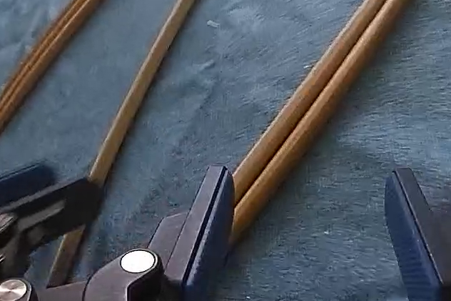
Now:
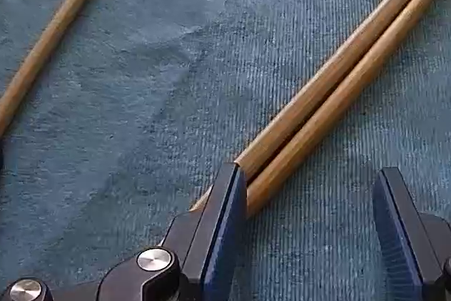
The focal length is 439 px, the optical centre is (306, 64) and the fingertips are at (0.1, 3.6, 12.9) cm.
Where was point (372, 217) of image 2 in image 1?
[381, 209]
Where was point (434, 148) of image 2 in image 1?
[427, 124]
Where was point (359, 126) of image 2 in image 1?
[352, 118]
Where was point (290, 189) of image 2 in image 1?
[292, 183]
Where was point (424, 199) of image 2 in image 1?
[420, 174]
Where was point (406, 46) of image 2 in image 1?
[391, 36]
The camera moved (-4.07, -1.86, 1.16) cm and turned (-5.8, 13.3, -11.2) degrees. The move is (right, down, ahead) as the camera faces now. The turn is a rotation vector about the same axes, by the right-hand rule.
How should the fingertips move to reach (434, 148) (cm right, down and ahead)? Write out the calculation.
Match in image 1: (427, 124)
Lens distortion: small
With the camera's turn undone = (427, 124) rotated by (5.8, -13.3, 11.2) degrees = (313, 90)
Parallax in x = 313 − 434 = -121 px
Pixels from centre = 313 − 306 = 7 px
Depth = (focal length × move right − pixels from centre × move ahead) / parallax = (439 × (-4.07) − 7 × 1.16) / (-121) = (-1786.73 − 8.12) / (-121) = -1794.85 / (-121) = 14.8 cm
Right of the camera ≈ 4.6 cm
Down from the camera ≈ 3.0 cm
Offset = (right, down, depth) − fingertips = (4.6, 3.0, 14.8) − (0.1, 3.6, 12.9) = (4.5, -0.6, 1.9) cm
Between the fingers? no
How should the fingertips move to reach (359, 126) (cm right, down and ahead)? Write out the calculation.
Match in image 1: (352, 118)
Lens distortion: small
With the camera's turn undone = (352, 118) rotated by (5.8, -13.3, 11.2) degrees = (243, 71)
Parallax in x = 243 − 359 = -116 px
Pixels from centre = 243 − 306 = -63 px
Depth = (focal length × move right − pixels from centre × move ahead) / parallax = (439 × (-4.07) − (-63) × 1.16) / (-116) = (-1786.73 − (-73.08)) / (-116) = -1713.65 / (-116) = 14.8 cm
Right of the camera = (x − centre x) × depth / focal length = (359 − 306) × 14.8 / 439 = 1.8 cm
Down from the camera = (y − centre y) × depth / focal length = (126 − 64) × 14.8 / 439 = 2.1 cm
Offset = (right, down, depth) − fingertips = (1.8, 2.1, 14.8) − (0.1, 3.6, 12.9) = (1.7, -1.5, 1.9) cm
Between the fingers? no
